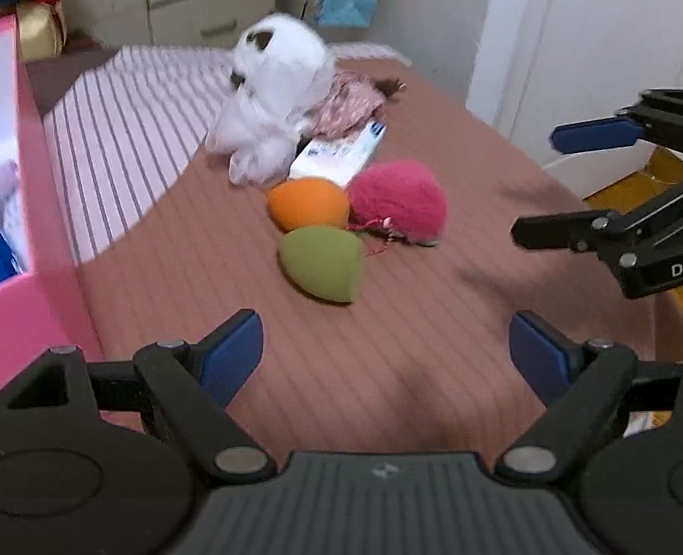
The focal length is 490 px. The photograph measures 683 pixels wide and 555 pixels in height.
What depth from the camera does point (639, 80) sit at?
99.9cm

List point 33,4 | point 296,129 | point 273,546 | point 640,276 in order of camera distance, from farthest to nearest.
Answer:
1. point 33,4
2. point 296,129
3. point 640,276
4. point 273,546

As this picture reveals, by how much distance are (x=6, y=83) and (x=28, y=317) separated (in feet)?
0.905

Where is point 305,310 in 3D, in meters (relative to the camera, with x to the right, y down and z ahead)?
(-0.020, 0.018, 0.273)

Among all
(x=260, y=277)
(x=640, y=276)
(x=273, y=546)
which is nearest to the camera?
(x=273, y=546)

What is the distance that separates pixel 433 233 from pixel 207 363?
21.3cm

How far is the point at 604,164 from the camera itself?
122.9 centimetres

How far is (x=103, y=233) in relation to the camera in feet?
0.972

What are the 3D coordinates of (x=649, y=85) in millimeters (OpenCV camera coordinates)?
(818, -486, 1047)

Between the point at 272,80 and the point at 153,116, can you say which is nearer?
the point at 272,80

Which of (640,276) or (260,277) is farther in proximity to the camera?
(260,277)

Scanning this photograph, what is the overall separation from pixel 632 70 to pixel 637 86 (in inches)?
3.69

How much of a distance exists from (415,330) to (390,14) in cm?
72.8

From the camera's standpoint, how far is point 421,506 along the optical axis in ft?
0.187

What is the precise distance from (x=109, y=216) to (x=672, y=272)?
0.321m

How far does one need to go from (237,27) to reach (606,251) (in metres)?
1.141

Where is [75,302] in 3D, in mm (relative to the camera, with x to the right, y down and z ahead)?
(-129, 16, 214)

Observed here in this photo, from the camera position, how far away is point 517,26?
2.216ft

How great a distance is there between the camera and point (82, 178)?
1.067 ft

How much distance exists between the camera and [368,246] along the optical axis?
0.306 metres

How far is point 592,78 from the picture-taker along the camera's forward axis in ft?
2.915

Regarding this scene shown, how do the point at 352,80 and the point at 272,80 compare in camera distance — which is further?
the point at 352,80

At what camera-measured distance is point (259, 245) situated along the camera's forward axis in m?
0.301
